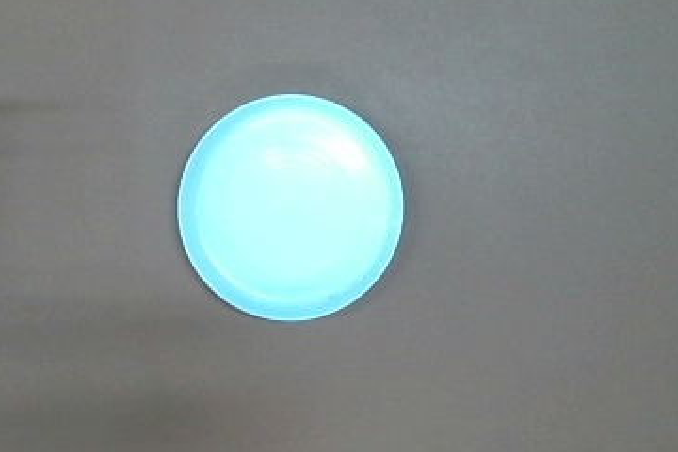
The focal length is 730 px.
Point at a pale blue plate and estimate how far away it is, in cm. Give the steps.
Location: (290, 208)
Opposite edges: (177, 208), (403, 208)
Apparent size = 403 - 177 = 226 px
True size ≈ 18.8 cm
Distance from the camera = focal length * true size / apparent size = 730 * 18.8 / 226 = 60.7 cm
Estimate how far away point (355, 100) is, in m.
0.602
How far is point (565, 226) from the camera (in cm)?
60.7
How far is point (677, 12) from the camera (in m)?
0.578
